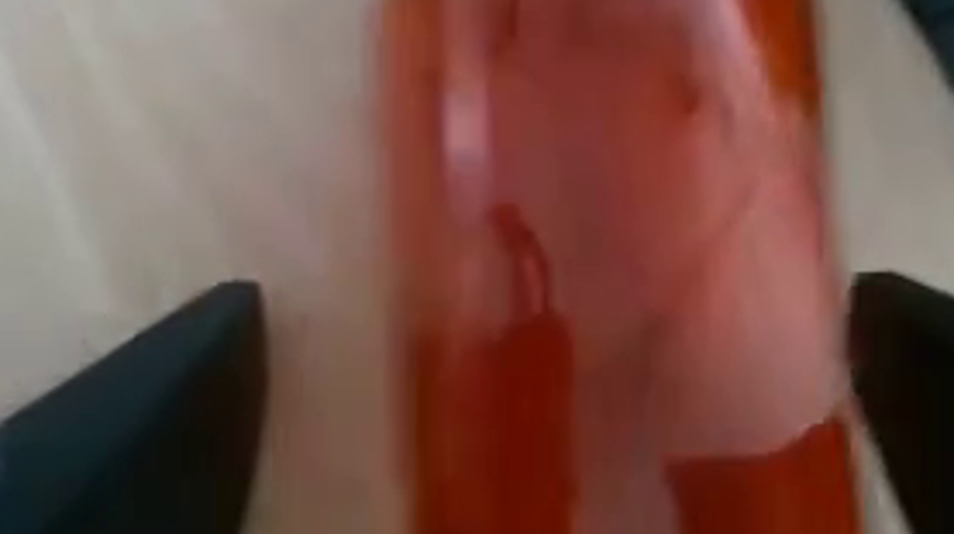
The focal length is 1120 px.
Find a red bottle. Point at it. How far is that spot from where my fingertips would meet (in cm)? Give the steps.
Where the fingertips would meet: pixel (550, 312), depth ≈ 11.0 cm
Red bottle: pixel (628, 315), depth ≈ 8.9 cm
Forward = object depth - fingertip depth = 8.9 - 11.0 = -2.1 cm
Right of the fingertips ≈ 0.4 cm
Down from the fingertips ≈ -0.3 cm
Straight-line distance = √(forward² + right² + down²) = √((-2.1)² + 0.4² + (-0.3)²) = 2.2 cm
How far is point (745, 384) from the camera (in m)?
0.09
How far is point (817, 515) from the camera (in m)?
0.09
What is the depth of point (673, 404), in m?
0.09
